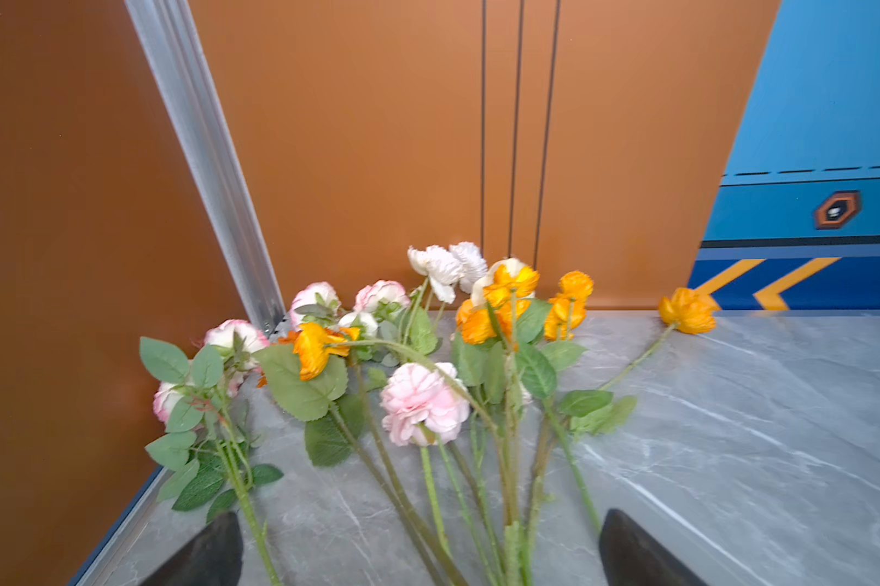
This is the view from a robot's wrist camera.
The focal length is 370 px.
sideways alignment to the green leaf at column 164, row 358 (cm) = left: 25.8
the thin stem at column 426, row 463 distance from fingertips (cm) = 22.7
remaining end effector advance to the green leaf at column 164, row 358 (cm) = 25.9
forward distance from the jaw tips along the gripper's axis to the pink bloom at column 419, row 399 (cm) = 17.8
